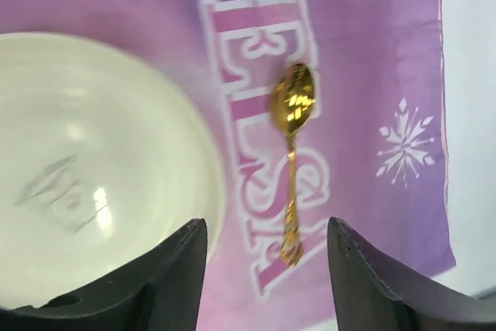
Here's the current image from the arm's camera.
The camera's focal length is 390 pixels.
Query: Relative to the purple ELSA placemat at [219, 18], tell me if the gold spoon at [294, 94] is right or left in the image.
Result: Right
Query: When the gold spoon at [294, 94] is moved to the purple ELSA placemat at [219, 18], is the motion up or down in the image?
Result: Up
